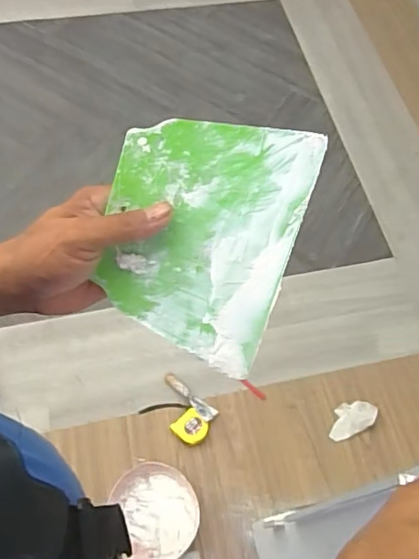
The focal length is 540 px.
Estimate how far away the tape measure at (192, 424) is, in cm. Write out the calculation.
Edge pixels: (179, 416), (204, 441)
Real span ≈ 8.8 cm
Span in the image = √((204 - 179)² + (441 - 416)²) = 35 px
Depth = focal length · real span / span in the image = 540 · 8.8 / 35 = 135.8 cm
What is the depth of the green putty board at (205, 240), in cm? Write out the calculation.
Edge pixels: (303, 130), (220, 373)
Real span ≈ 17.7 cm
Span in the image = √((303 - 220)² + (373 - 130)²) = 257 px
Depth = focal length · real span / span in the image = 540 · 17.7 / 257 = 37.2 cm
